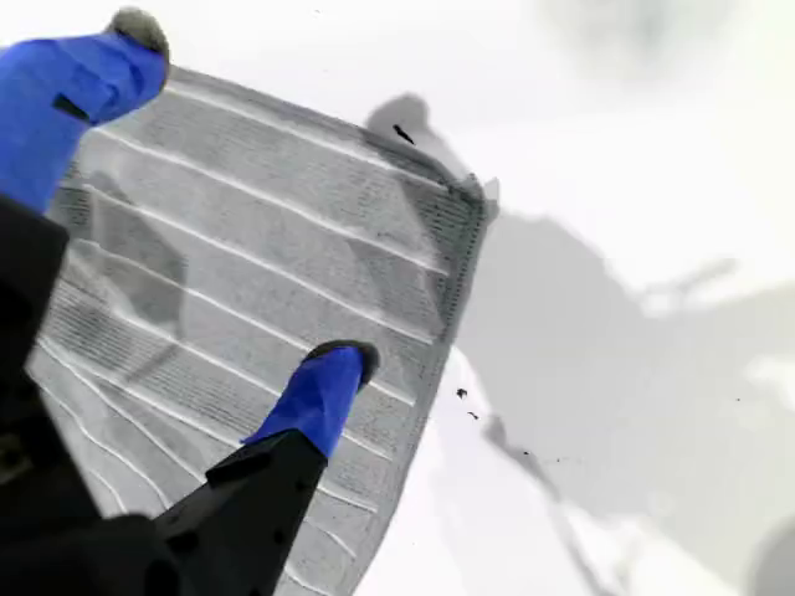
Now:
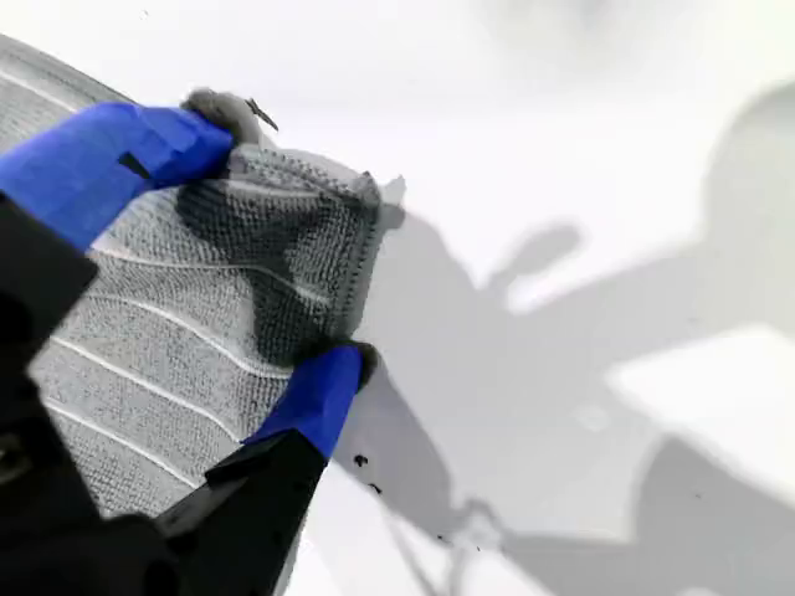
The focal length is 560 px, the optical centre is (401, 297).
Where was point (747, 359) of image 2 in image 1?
out of view
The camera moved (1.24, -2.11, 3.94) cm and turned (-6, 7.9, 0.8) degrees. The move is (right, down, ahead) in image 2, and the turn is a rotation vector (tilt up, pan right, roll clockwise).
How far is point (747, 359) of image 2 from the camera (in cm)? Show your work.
Same point in image 1: out of view, so can't triangulate
Depth by eye ≈ 10.1 cm
